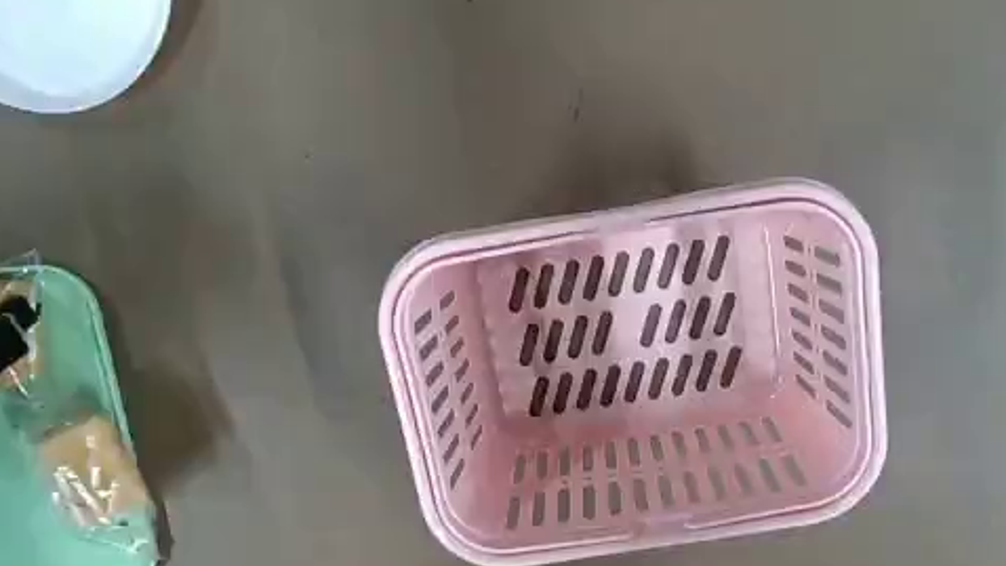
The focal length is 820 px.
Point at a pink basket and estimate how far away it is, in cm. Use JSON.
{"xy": [647, 375], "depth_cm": 61.3}
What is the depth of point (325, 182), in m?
0.574
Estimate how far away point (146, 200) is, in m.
0.580
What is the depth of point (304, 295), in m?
0.599
